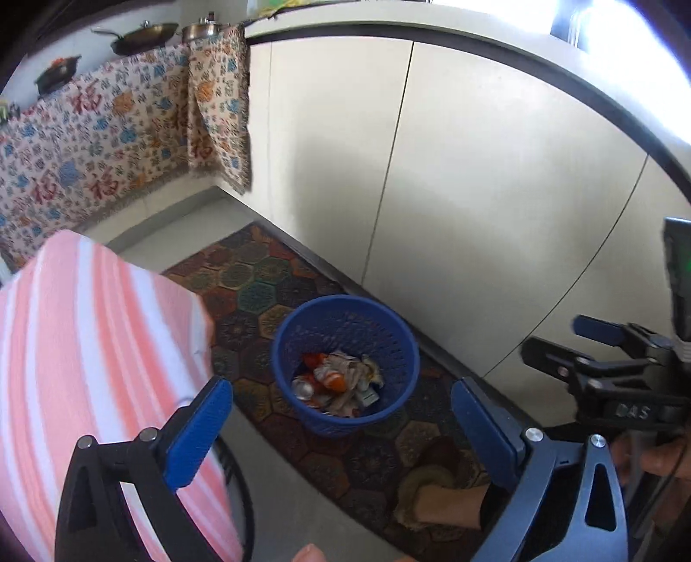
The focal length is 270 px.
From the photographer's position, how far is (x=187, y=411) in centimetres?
7.4

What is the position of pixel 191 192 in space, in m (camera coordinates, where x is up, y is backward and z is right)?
(0.470, -0.980, -0.670)

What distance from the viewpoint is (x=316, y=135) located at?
531 mm

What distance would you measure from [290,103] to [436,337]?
2.246 feet

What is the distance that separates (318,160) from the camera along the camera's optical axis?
57.4 centimetres

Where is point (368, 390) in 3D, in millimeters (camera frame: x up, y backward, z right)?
(-204, -556, 60)

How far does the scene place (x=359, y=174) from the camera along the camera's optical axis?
515 mm

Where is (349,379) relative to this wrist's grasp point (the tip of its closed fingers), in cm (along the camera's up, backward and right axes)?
(-13.8, -40.8, 1.9)

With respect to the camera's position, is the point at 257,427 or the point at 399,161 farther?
the point at 257,427

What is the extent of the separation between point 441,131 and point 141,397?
0.504 metres

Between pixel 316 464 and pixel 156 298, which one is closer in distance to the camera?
pixel 156 298

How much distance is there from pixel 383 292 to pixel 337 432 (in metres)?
0.357

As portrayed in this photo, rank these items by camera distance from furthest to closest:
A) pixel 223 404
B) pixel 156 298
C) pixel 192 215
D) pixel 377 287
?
pixel 192 215
pixel 377 287
pixel 156 298
pixel 223 404

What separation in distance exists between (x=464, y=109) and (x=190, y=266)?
0.931 meters

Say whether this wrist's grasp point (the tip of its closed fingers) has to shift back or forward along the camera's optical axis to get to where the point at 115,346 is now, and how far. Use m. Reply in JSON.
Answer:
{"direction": "forward", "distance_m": 0.028}

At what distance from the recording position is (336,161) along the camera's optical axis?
53.5 centimetres

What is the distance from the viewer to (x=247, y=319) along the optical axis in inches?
28.63

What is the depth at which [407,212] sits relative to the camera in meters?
0.488

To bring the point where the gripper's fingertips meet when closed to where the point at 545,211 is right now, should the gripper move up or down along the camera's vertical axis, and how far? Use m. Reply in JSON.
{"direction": "up", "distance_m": 0.165}

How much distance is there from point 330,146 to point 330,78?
16.4cm

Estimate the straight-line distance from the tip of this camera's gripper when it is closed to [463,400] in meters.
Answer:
0.063

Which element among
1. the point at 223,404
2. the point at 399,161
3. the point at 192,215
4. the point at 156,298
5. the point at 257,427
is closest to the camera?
the point at 223,404

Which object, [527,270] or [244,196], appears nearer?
[527,270]

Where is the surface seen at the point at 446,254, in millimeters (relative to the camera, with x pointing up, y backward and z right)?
(82, -475, 204)

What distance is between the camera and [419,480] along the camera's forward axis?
406mm

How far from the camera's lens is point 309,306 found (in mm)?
468

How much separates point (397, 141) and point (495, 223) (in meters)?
0.225
